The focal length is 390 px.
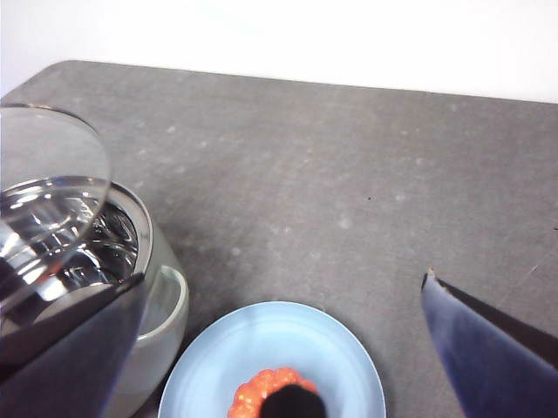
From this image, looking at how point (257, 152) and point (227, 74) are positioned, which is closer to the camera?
point (257, 152)

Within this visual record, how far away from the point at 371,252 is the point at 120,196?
11.40 inches

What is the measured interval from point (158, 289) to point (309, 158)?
1.128 feet

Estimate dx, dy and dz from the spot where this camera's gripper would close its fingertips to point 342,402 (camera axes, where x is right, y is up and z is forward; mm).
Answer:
(52, -154, 230)

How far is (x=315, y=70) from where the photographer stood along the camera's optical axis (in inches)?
29.84

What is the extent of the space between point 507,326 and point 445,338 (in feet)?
0.075

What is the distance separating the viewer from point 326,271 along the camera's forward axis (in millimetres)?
465

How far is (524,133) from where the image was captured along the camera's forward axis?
603 mm

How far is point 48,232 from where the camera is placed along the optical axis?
42.2cm

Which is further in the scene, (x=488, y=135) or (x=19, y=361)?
(x=488, y=135)

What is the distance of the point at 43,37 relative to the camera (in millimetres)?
904

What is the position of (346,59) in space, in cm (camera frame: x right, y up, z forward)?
(11.1, 27.2, 72.2)

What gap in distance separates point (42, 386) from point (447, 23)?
70.8 cm

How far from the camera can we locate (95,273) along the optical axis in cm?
45.0

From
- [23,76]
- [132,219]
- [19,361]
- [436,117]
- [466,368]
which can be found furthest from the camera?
[23,76]

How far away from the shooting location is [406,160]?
0.586 meters

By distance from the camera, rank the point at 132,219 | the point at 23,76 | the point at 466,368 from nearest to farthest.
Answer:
the point at 466,368 < the point at 132,219 < the point at 23,76

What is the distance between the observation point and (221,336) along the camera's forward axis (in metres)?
0.405

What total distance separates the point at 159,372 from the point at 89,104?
61.0 cm

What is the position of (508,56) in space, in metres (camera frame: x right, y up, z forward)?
(0.355, 0.243, 0.630)

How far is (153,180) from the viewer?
604 millimetres

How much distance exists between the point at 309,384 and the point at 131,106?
63.4 cm

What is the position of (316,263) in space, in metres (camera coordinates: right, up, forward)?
(0.036, -0.067, 0.474)

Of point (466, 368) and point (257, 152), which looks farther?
point (257, 152)

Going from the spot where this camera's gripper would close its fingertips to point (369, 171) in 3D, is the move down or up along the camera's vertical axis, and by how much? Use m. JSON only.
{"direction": "up", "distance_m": 0.079}

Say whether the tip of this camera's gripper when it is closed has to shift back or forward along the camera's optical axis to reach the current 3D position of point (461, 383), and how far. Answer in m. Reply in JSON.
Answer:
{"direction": "back", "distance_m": 0.027}

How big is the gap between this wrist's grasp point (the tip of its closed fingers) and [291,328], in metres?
0.295
